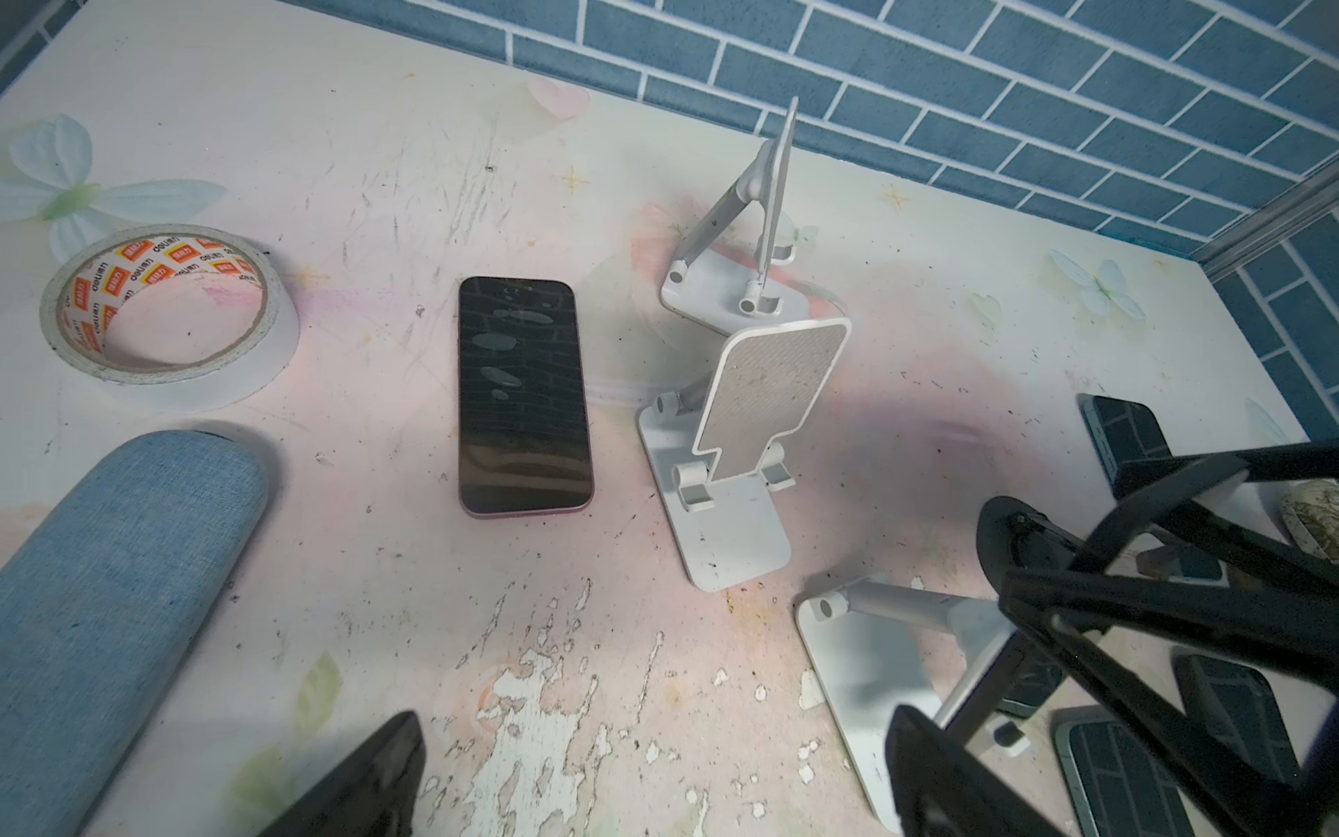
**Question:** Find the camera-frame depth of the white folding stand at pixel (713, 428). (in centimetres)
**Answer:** 22.7

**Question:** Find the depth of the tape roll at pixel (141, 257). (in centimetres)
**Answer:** 24.5

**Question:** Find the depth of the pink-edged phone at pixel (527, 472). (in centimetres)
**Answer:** 26.0

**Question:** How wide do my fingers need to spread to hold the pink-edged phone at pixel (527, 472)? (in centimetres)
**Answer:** 7.1

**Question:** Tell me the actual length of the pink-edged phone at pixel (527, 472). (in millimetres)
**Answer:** 148

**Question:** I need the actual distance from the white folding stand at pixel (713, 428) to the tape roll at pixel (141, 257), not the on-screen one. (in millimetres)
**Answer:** 308

